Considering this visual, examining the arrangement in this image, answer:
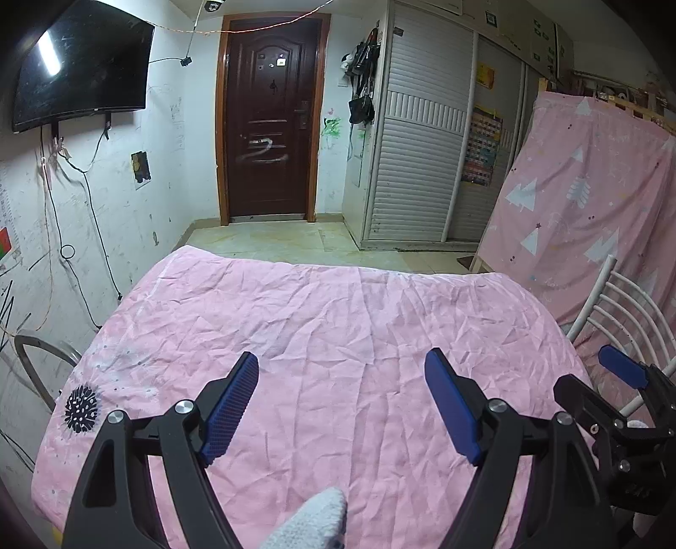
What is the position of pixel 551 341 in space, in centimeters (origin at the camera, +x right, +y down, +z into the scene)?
(27.0, 6.8, 24.4)

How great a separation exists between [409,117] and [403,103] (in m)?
0.114

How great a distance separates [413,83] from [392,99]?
0.213 m

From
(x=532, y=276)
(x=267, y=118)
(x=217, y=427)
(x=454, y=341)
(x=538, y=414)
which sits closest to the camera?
(x=217, y=427)

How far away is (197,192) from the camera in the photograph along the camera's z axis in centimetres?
199.5

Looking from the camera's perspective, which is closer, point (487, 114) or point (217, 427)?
point (217, 427)

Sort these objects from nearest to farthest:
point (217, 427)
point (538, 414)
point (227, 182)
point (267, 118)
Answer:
1. point (217, 427)
2. point (538, 414)
3. point (267, 118)
4. point (227, 182)

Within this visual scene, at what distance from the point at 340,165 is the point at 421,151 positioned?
0.801 metres

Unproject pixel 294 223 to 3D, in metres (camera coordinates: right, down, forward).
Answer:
(-0.421, -0.608, 2.357)

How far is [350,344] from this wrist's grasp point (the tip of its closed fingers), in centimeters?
11.4

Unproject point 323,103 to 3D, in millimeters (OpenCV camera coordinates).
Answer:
(-130, -1554, 1786)

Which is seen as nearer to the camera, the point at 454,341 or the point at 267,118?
the point at 454,341

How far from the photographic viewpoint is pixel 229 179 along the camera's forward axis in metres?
2.045

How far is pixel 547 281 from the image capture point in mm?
1057

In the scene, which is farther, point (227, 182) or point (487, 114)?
point (227, 182)

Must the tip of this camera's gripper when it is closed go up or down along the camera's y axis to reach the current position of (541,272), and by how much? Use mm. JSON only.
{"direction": "up", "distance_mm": 121}

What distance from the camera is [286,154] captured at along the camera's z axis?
2.036 meters

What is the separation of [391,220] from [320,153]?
2.881 ft

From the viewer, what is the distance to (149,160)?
3.839ft

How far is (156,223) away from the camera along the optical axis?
4.591 ft

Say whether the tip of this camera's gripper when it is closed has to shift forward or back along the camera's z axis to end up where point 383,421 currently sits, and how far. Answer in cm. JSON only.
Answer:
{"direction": "forward", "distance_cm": 4.9}

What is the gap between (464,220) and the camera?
207.6cm

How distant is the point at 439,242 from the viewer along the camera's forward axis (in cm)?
210.1

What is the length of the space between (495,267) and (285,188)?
6.068 ft

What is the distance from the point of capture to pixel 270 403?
183 millimetres

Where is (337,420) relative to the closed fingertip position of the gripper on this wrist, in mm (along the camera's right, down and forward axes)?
(-1, 65, 48)

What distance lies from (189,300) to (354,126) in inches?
77.04
